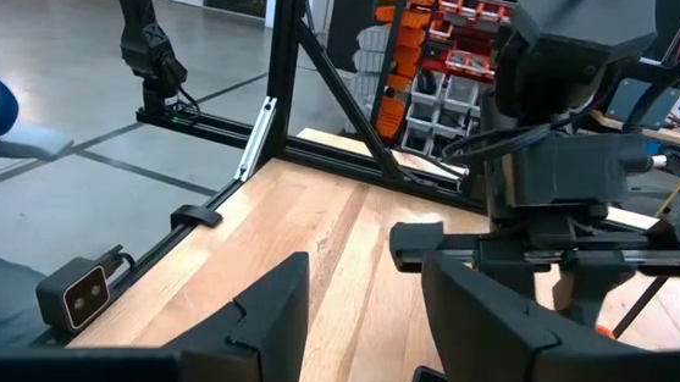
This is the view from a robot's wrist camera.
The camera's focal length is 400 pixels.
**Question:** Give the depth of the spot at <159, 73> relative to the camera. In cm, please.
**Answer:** Close to 70.2 cm.

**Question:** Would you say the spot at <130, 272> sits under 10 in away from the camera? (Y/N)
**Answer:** N

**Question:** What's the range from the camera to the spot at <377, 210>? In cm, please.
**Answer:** The camera is 61.8 cm from the spot at <377, 210>.

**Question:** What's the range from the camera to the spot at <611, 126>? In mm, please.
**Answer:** It's 1951 mm away.

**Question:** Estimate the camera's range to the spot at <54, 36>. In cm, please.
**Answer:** Close to 408.2 cm.

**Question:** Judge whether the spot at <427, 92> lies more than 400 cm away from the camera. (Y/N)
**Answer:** N

